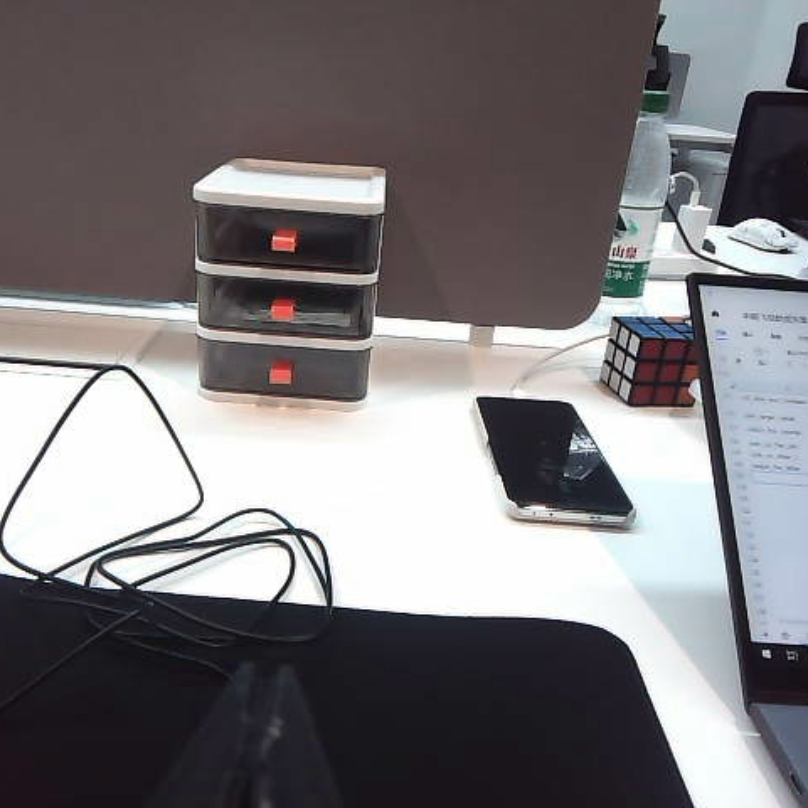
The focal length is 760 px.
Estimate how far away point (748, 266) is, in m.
1.032
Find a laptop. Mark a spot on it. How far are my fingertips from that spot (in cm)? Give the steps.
Where the fingertips would meet: at (268, 699), depth ≈ 9.6 cm
Laptop: at (785, 344), depth ≈ 37.8 cm
Forward = object depth - fingertip depth = 37.8 - 9.6 = 28.2 cm
Right of the fingertips ≈ 22.8 cm
Down from the fingertips ≈ -6.5 cm
Total distance = sqrt(forward^2 + right^2 + down^2) = sqrt(28.2^2 + 22.8^2 + (-6.5)^2) = 36.8 cm
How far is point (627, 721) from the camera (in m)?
0.309
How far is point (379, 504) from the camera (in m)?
0.457
